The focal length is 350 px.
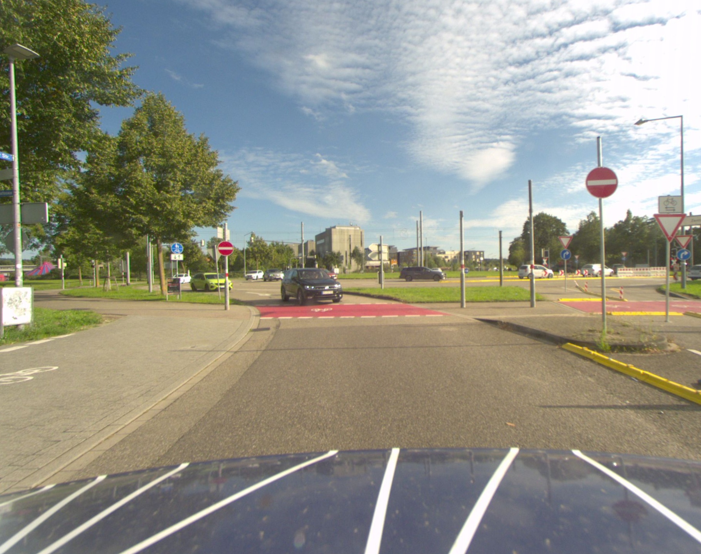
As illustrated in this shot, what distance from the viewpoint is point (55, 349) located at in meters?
8.69

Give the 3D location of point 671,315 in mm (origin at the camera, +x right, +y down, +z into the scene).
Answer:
(10069, 1216, 9736)

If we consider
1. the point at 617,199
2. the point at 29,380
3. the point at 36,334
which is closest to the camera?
the point at 617,199

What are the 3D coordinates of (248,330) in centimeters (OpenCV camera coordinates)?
(-282, 154, 1064)

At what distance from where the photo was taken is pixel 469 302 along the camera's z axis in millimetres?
14590

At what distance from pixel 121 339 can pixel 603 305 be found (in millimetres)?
16064

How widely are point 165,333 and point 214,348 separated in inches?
114

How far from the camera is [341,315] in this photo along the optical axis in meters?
12.8

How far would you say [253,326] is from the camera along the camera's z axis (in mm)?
11400

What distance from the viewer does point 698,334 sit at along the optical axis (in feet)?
22.9

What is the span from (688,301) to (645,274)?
27.2 meters

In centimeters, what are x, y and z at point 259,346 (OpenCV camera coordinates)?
(-196, 156, 830)

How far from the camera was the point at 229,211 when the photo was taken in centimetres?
2280

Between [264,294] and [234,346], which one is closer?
[234,346]

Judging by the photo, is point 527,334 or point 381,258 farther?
point 381,258

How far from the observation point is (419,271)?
3359 cm

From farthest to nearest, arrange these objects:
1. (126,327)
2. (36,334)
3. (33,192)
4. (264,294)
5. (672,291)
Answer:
(264,294) → (672,291) → (33,192) → (126,327) → (36,334)

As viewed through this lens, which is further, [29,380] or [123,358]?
[123,358]

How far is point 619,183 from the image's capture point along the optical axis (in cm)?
596

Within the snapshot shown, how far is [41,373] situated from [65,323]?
6.55 meters

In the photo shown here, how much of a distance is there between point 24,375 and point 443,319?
9.35 meters

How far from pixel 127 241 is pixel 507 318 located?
19.1 meters

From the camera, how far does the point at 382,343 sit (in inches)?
305
